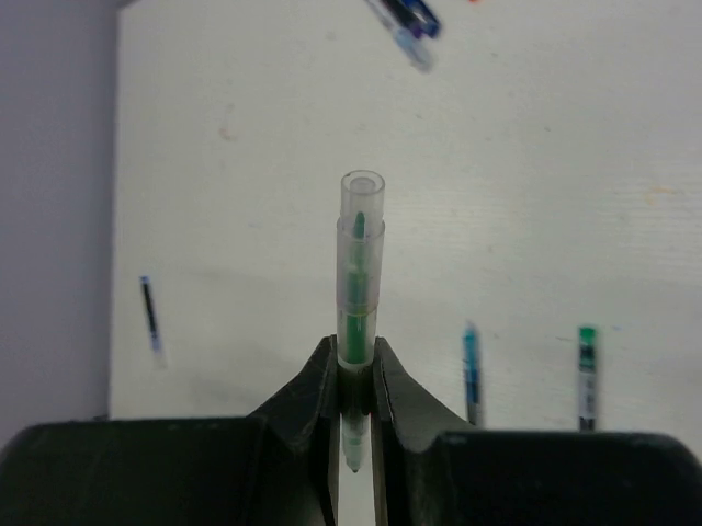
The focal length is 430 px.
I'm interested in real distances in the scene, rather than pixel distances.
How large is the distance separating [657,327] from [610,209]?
0.079m

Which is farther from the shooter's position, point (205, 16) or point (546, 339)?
point (205, 16)

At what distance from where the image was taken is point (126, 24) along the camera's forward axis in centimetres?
68.9

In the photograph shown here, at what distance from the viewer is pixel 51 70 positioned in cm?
65.6

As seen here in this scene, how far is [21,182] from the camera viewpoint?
2.100 feet

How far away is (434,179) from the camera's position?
0.355 m

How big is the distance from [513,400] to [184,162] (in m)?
0.504

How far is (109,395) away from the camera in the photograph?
0.762 metres

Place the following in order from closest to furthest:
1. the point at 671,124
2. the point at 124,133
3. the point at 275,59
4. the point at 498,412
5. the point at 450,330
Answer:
1. the point at 671,124
2. the point at 498,412
3. the point at 450,330
4. the point at 275,59
5. the point at 124,133

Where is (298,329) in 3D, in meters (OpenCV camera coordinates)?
(-0.064, 0.062, 0.452)

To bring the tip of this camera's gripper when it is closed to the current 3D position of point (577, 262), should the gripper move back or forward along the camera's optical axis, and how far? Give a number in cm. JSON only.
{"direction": "forward", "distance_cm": 14.1}

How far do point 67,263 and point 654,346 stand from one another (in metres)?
0.792

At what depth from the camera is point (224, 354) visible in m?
0.533

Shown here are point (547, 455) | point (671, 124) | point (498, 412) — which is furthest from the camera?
point (498, 412)

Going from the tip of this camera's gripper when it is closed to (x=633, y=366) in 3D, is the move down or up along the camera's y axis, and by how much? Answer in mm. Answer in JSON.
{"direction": "down", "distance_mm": 44}

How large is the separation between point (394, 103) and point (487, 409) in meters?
0.267

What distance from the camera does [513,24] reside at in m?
0.315

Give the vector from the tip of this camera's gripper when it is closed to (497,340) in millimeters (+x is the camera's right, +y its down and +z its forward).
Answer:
(105, 35, 175)

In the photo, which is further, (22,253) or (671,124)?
(22,253)

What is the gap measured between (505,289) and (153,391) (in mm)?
556

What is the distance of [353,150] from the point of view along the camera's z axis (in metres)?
0.406

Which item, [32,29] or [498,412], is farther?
[32,29]

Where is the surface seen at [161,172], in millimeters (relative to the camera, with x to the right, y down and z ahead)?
(-287, -141, 622)

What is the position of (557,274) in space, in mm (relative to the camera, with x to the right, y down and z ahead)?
(137, 3, 298)

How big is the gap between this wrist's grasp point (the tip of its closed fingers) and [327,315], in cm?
28.1

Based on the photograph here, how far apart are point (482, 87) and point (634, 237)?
156 millimetres

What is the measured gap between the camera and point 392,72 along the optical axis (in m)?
0.379
